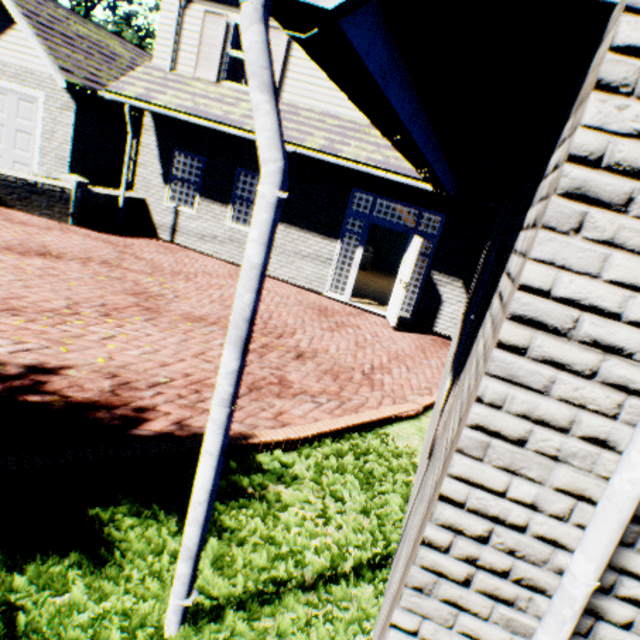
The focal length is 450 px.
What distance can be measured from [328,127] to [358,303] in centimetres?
449

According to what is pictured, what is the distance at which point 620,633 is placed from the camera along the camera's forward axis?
1.69m

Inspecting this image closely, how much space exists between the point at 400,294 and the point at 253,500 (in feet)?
25.7

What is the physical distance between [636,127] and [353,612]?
3.08 meters

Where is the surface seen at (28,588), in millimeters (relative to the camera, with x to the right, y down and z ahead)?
(-1567, 1469, 2625)

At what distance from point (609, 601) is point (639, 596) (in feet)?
0.37

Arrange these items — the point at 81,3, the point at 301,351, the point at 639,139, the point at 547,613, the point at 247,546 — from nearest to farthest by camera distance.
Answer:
the point at 639,139
the point at 547,613
the point at 247,546
the point at 301,351
the point at 81,3

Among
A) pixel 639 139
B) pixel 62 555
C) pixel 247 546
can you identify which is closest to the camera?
pixel 639 139

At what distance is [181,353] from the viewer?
6.15m

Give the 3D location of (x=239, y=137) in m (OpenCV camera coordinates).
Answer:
(-1.90, -4.43, 11.42)

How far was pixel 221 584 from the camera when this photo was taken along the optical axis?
2865mm

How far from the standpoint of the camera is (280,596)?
2921 millimetres

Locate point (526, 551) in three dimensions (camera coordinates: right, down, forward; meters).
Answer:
(0.85, 0.96, 1.76)

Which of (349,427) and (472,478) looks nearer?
(472,478)

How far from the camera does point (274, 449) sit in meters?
4.66

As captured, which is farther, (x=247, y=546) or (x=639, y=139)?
(x=247, y=546)

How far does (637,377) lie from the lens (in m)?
1.52

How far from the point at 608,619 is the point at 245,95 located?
42.4 ft

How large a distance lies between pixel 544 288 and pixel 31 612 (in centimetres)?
302

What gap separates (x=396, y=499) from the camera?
4151 mm

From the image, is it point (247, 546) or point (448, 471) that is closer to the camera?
point (448, 471)

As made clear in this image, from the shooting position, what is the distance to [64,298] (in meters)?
6.86

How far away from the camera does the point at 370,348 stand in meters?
8.99
